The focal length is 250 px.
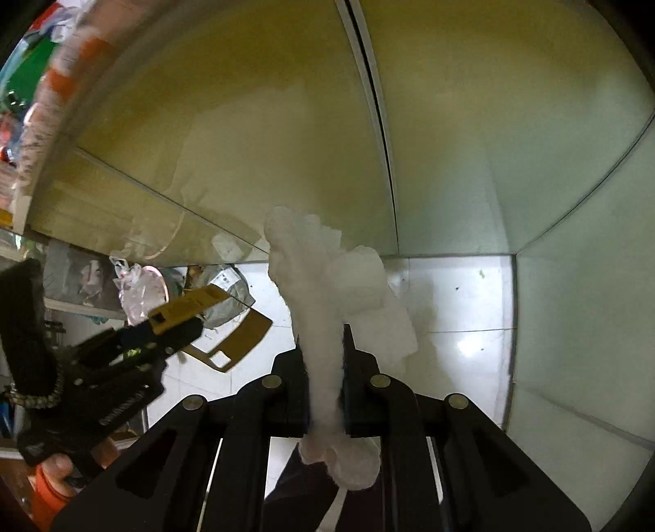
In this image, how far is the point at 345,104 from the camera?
6.60 inches

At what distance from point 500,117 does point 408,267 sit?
0.55m

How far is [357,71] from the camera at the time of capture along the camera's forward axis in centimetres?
13.3

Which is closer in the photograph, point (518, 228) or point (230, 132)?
point (230, 132)

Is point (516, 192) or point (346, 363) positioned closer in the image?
point (346, 363)

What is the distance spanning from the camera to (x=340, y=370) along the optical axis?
0.08 meters

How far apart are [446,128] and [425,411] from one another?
0.22 metres

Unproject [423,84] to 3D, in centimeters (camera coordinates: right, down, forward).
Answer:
(7.5, -13.5, 13.5)

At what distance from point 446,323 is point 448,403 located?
64.0cm

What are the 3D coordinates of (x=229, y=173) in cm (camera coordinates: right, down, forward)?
(-11.0, -11.7, 27.6)

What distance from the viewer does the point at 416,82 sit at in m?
0.13

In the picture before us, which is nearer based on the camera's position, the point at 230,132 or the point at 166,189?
the point at 230,132

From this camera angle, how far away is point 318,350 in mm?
84

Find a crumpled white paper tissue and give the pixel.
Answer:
(340, 287)

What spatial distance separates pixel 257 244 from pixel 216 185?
0.940ft

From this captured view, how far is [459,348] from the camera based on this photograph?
0.59m

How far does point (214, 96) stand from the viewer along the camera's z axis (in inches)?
5.94

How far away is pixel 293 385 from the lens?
7.4cm
